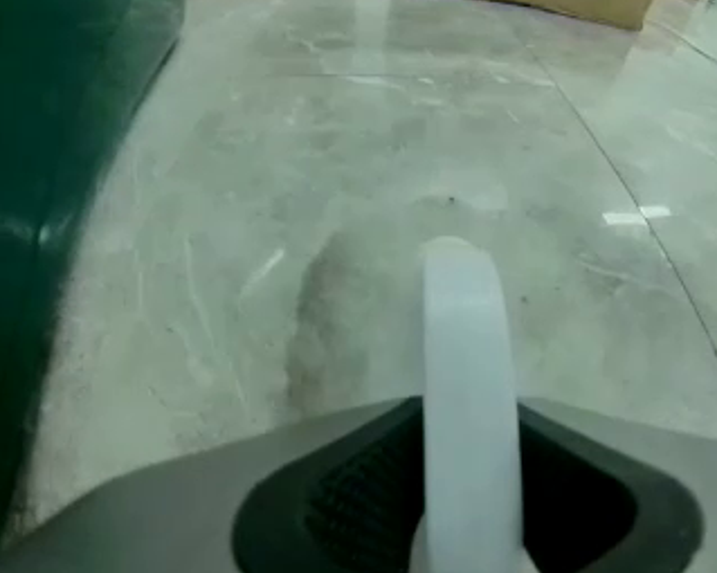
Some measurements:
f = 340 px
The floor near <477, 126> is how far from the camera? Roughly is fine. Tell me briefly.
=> From the lens, the floor near <477, 126> is about 27 cm away.
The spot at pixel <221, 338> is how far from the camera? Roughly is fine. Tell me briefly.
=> From the lens, the spot at pixel <221, 338> is about 19 cm away.
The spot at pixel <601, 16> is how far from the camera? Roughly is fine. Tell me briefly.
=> From the lens, the spot at pixel <601, 16> is about 45 cm away.
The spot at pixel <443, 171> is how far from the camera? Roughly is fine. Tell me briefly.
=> From the lens, the spot at pixel <443, 171> is about 24 cm away.
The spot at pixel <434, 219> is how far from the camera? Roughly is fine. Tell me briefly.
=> From the lens, the spot at pixel <434, 219> is about 22 cm away.
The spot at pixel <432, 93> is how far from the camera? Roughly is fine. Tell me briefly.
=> From the lens, the spot at pixel <432, 93> is about 30 cm away.
